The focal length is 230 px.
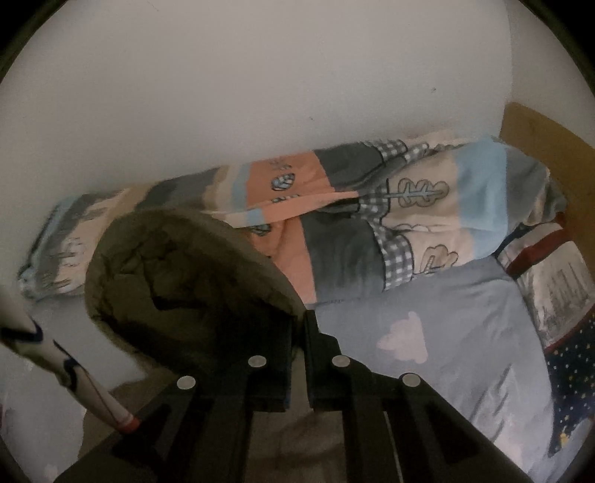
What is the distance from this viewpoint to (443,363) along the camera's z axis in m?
0.284

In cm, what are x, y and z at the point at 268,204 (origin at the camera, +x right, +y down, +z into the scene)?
(-4.6, -9.9, 42.2)

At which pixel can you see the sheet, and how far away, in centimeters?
[427, 334], 32.9 centimeters

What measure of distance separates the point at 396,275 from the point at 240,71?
2.324 ft

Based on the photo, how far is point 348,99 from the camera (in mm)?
584

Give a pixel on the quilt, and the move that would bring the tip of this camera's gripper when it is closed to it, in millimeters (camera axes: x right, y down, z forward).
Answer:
[372,207], offset (153, -133, 291)

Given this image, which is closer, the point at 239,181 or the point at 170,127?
the point at 239,181

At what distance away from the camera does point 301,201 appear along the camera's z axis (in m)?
0.423

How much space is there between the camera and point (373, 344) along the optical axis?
13.26 inches

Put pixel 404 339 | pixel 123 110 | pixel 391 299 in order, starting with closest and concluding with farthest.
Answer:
pixel 404 339 < pixel 391 299 < pixel 123 110

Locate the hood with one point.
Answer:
[185,268]

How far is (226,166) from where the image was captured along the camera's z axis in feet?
1.975

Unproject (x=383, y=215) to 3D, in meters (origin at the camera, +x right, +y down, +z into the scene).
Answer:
(0.172, -0.079, 0.403)

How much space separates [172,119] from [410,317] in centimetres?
88.6

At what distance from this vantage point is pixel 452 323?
331mm

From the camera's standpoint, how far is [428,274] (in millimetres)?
376

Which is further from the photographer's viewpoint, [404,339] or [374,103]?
[374,103]

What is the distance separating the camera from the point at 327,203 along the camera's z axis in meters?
0.431

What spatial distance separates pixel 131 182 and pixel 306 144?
2.364 feet

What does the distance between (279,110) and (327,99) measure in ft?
0.516
